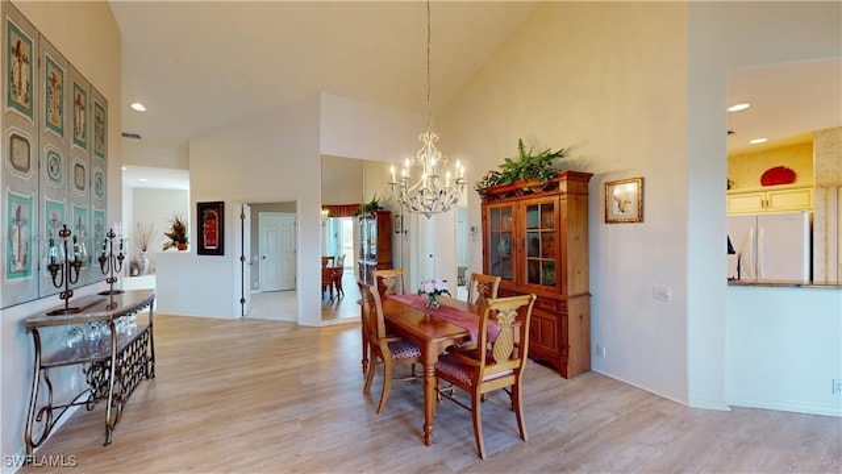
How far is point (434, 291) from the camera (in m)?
3.048
